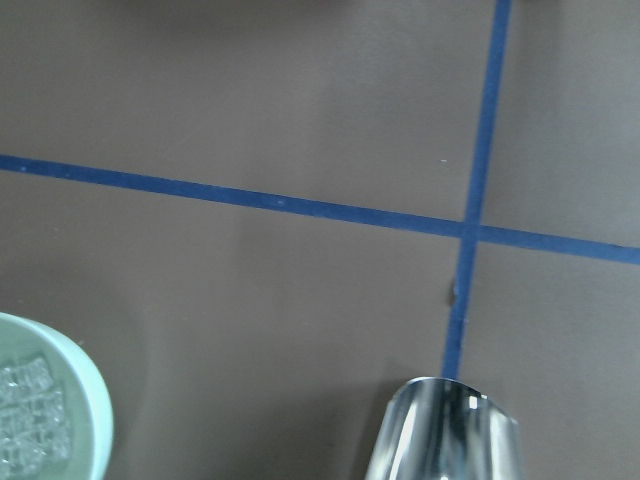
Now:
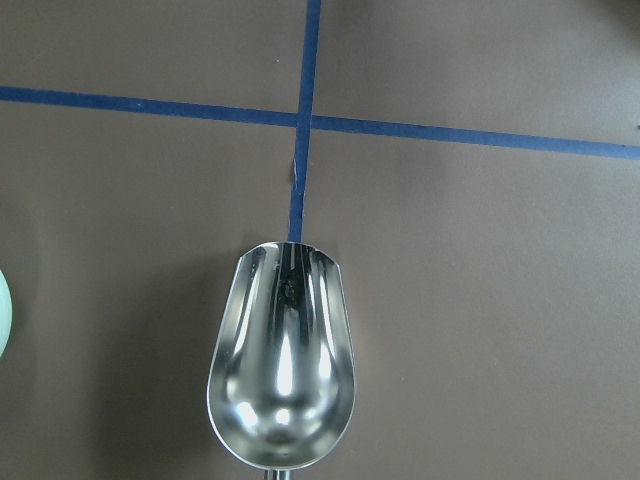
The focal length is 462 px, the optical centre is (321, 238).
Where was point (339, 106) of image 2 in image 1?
[514, 216]
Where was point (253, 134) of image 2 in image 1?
[408, 243]
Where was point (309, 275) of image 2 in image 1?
[475, 427]
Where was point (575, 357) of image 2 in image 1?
out of view
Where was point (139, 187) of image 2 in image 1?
[271, 296]
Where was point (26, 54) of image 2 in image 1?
[165, 140]
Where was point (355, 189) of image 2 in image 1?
[530, 319]
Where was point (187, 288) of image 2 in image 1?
[315, 424]
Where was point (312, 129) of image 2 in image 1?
[479, 242]
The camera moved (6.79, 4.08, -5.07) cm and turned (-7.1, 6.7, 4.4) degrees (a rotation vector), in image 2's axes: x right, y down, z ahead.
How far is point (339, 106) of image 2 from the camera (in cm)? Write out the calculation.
In image 1: (514, 216)
Lens distortion: small
With the camera's turn undone = (514, 216) rotated by (7.1, -6.7, -4.4) degrees = (451, 148)
Parallax in x = 451 − 339 = 112 px
Pixels from centre = 451 − 321 = 130 px
Depth = (focal length × move right − pixels from centre × move ahead) / parallax = (462 × 6.79 − 130 × (-5.07)) / 112 = (3136.98 − (-659.1)) / 112 = 3796.08 / 112 = 33.9 cm
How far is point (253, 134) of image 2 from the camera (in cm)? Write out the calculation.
In image 1: (408, 243)
Lens distortion: small
With the camera's turn undone = (408, 243) rotated by (7.1, -6.7, -4.4) degrees = (351, 181)
Parallax in x = 351 − 253 = 98 px
Pixels from centre = 351 − 321 = 30 px
Depth = (focal length × move right − pixels from centre × move ahead) / parallax = (462 × 6.79 − 30 × (-5.07)) / 98 = (3136.98 − (-152.1)) / 98 = 3289.08 / 98 = 33.6 cm
